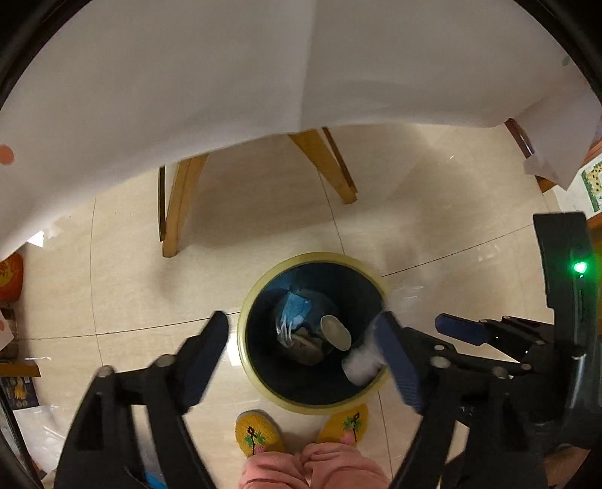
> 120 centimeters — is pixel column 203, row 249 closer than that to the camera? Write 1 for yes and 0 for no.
1
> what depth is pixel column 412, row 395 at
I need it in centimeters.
Approx. 6.4 centimeters.
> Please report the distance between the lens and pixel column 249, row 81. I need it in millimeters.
Approx. 70 millimeters.
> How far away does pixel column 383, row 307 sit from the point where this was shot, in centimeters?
Approx. 32.3 centimeters.
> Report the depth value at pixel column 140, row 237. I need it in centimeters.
Approx. 53.8 centimeters.
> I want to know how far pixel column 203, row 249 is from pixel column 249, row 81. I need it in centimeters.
Approx. 53.2 centimeters.
